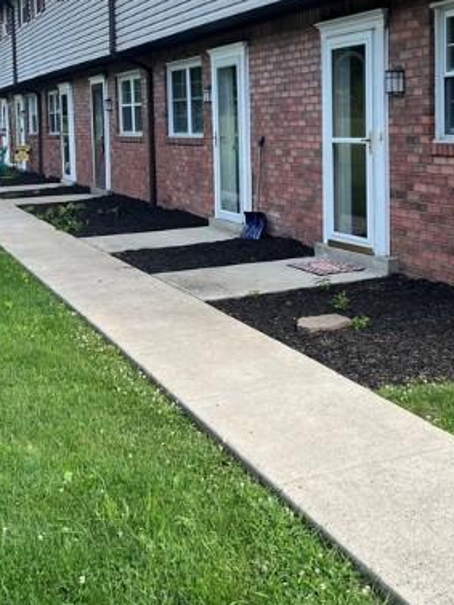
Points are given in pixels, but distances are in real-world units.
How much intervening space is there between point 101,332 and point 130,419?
1834mm

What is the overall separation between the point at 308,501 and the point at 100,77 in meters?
15.7

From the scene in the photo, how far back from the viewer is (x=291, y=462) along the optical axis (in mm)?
3830

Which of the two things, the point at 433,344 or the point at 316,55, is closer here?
the point at 433,344

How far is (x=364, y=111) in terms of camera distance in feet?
26.2

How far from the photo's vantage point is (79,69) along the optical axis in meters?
18.2

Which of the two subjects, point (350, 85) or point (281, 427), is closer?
point (281, 427)

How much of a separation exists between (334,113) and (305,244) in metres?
1.71

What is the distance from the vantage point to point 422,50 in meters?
6.91

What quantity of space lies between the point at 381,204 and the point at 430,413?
373cm

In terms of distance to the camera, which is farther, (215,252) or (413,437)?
(215,252)

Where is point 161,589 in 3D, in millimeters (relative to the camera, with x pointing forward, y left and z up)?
(2947, 205, -932)

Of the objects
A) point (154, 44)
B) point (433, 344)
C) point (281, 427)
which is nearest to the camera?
point (281, 427)

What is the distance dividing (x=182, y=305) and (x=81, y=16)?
11.6 metres

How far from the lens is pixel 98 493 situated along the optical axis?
366 centimetres

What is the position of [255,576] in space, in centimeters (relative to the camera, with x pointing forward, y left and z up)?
(297, -11, -91)

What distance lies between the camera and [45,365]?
5.56 m

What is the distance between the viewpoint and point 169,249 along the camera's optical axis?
10215mm

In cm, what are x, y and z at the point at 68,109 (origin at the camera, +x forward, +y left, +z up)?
(2105, 397, 484)

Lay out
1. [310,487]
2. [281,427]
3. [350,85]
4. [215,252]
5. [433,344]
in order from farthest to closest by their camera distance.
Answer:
1. [215,252]
2. [350,85]
3. [433,344]
4. [281,427]
5. [310,487]

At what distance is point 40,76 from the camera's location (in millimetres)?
21139

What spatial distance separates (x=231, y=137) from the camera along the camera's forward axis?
11383 millimetres

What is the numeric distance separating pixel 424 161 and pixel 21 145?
22.6 metres
